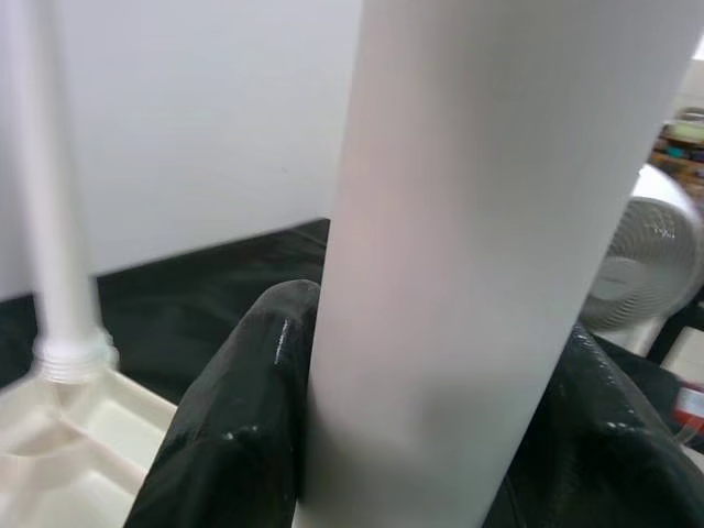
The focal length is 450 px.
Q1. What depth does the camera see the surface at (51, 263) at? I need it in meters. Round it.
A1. 0.45 meters

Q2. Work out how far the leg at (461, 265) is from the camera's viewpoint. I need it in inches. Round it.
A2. 2 inches

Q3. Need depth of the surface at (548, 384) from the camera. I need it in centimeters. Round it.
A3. 6 centimeters

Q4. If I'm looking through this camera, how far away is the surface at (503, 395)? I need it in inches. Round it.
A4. 2 inches

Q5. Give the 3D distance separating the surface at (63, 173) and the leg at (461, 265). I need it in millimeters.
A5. 484 millimeters

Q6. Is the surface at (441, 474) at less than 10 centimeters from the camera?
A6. yes

